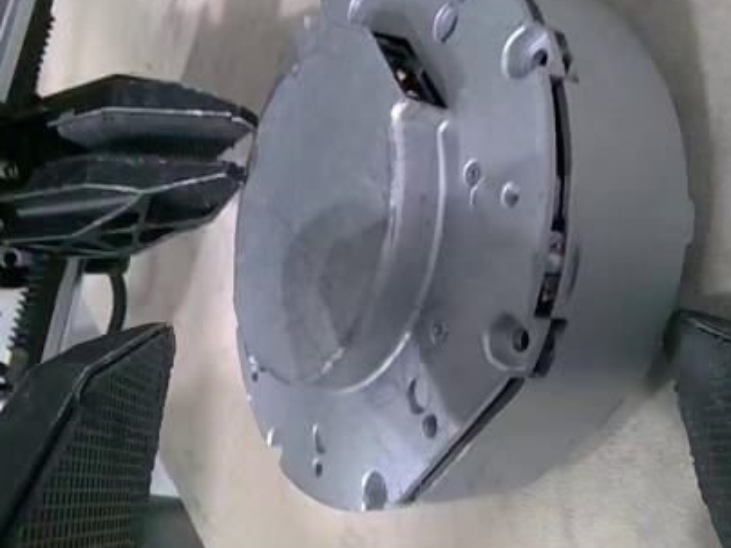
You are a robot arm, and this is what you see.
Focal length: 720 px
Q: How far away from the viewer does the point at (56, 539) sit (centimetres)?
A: 6.4 cm
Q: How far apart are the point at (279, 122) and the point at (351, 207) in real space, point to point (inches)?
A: 1.3 in
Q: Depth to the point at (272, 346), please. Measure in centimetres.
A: 13.0 cm
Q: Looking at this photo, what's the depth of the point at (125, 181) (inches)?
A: 5.9 in
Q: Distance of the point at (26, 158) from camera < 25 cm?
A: yes
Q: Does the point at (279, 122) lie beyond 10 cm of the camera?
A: yes
